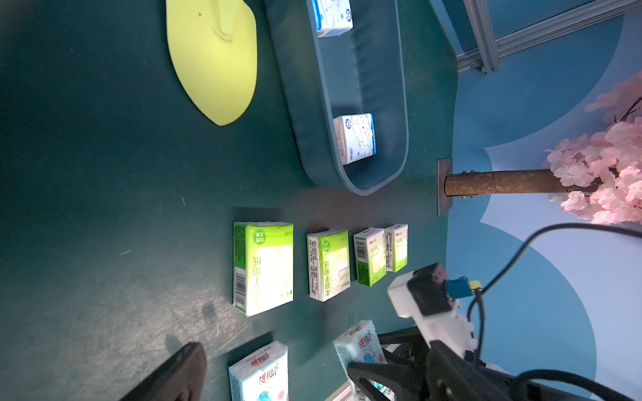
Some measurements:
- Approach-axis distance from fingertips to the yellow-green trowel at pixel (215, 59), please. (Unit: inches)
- Roughly 5.9 in.
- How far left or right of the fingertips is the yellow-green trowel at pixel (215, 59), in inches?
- 3.2 in left, roughly.
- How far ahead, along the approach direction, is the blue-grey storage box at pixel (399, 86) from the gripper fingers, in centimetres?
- The blue-grey storage box at pixel (399, 86) is 25.6 cm ahead.
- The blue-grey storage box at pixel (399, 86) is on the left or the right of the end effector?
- For the blue-grey storage box at pixel (399, 86), it's right.
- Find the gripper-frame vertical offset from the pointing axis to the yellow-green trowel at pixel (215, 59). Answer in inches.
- In the end effector's frame, the vertical correction needed to align with the yellow-green trowel at pixel (215, 59) is 4.3 in up.
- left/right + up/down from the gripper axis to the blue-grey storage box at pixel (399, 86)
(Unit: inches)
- Aligning the claw with the blue-grey storage box at pixel (399, 86) in the end effector's frame takes 4.1 in right and 3.7 in up.
